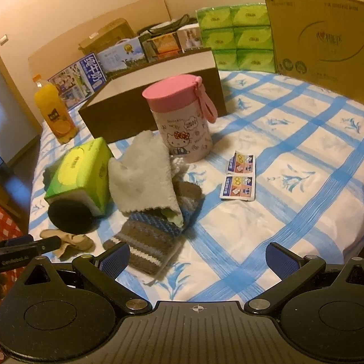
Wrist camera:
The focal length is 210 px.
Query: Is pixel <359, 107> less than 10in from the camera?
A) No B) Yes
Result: A
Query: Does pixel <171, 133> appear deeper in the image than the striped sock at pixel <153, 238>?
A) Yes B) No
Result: A
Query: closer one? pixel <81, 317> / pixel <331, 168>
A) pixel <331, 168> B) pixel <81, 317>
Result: B
